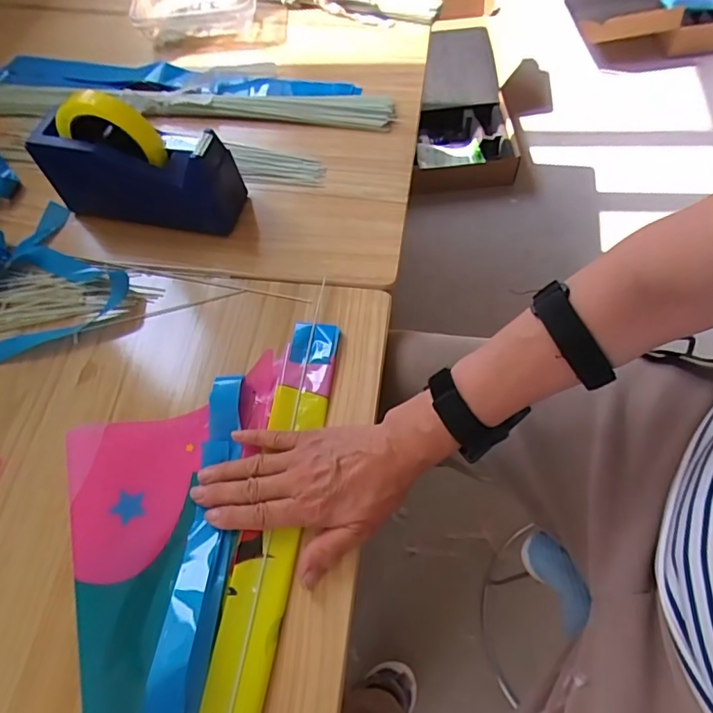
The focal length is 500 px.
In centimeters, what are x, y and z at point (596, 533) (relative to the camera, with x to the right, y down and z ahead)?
(18.9, 13.9, 39.5)

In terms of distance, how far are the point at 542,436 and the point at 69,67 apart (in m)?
0.81

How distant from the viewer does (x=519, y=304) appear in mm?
1146

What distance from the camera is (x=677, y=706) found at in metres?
0.32

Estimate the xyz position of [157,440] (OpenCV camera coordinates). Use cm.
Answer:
(-17.8, 7.5, 44.9)

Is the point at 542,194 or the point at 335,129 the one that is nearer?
the point at 335,129

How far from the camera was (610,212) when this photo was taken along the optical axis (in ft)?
3.87

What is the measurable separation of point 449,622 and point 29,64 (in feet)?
3.51

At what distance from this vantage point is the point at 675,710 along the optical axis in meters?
0.32

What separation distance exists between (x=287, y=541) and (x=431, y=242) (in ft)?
2.94

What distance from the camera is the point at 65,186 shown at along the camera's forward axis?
549mm

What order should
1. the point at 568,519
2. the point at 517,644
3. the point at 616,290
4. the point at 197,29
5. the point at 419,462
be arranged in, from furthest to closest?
the point at 517,644 > the point at 197,29 > the point at 568,519 > the point at 419,462 > the point at 616,290

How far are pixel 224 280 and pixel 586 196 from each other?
991 millimetres

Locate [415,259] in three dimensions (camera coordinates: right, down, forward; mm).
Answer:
(134, -222, 1153)

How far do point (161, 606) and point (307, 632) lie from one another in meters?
0.11

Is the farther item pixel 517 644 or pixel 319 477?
pixel 517 644

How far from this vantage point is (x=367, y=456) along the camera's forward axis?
15.71 inches

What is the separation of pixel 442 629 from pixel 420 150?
1050mm

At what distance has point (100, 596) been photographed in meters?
0.38

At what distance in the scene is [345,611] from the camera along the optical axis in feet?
1.28

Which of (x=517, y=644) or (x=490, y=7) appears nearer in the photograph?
(x=517, y=644)

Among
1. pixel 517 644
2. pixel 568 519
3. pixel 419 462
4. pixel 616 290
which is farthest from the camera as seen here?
pixel 517 644

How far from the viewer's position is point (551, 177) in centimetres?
121.9
